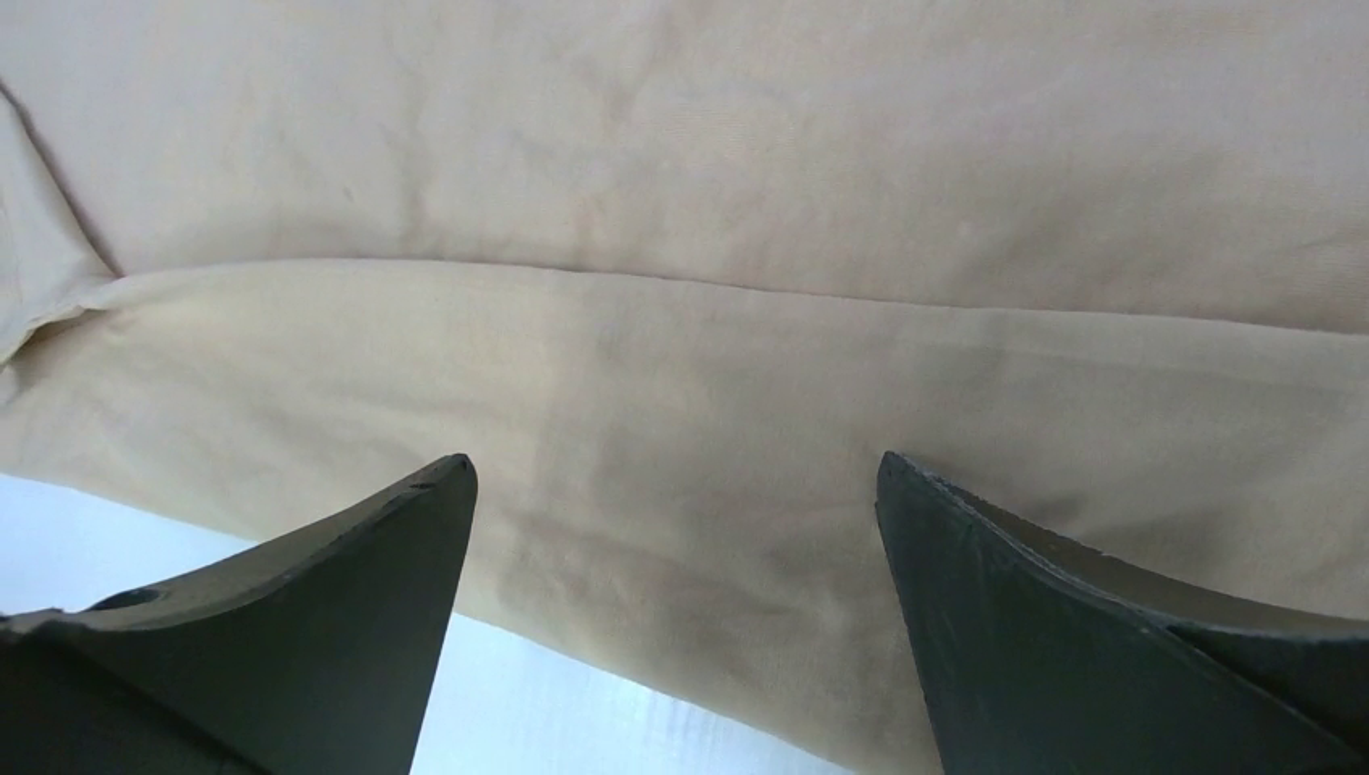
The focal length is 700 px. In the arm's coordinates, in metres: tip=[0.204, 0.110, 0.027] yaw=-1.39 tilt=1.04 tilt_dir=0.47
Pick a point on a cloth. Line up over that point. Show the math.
Cloth: pixel (806, 173)
Going straight down, the gripper lands at: (715, 468)
Gap right in the picture ≈ 0.024 m
Gap up in the picture ≈ 0.069 m
Picture right, in the arm's axes = (cos(yaw), sin(yaw)) = (cos(-1.39), sin(-1.39)) = (0.180, -0.984)
Picture up, in the arm's axes = (-sin(yaw), cos(yaw)) = (0.984, 0.180)
Move = gap right × picture right + gap up × picture up = 0.024 × (0.180, -0.984) + 0.069 × (0.984, 0.180) = (0.072, -0.011) m
Target = tip + move = (0.204, 0.110) + (0.072, -0.011) = (0.276, 0.099) m
Length of the move = √(0.072² + (-0.011)²) = 0.073 m
Lined up to begin with (within 0.02 m)? 0.073 ≥ 0.02, so no
